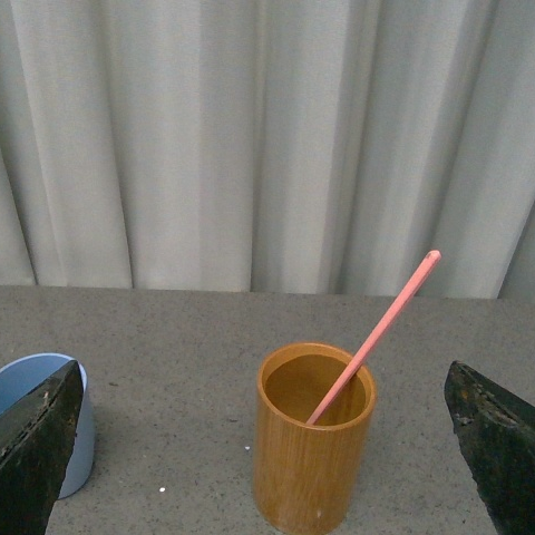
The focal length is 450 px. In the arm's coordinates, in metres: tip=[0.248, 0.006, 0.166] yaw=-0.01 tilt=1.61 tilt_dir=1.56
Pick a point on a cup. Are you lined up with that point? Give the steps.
Cup: at (304, 463)
Where the gripper would land, going straight down: below the picture
Error right in the picture ≈ 0.046 m
Error up in the picture ≈ 0.125 m
Picture right, in the arm's axes = (cos(yaw), sin(yaw)) = (cos(-0.01), sin(-0.01)) = (1.000, -0.010)
Picture up, in the arm's axes = (-sin(yaw), cos(yaw)) = (0.010, 1.000)
Move = error right × picture right + error up × picture up = 0.046 × (1.000, -0.010) + 0.125 × (0.010, 1.000) = (0.047, 0.125) m
Target = tip + move = (0.248, 0.006) + (0.047, 0.125) = (0.295, 0.131) m
Distance to move = √(0.047² + 0.125²) = 0.134 m
Lined up (within 0.02 m)? 0.134 ≥ 0.02, so no
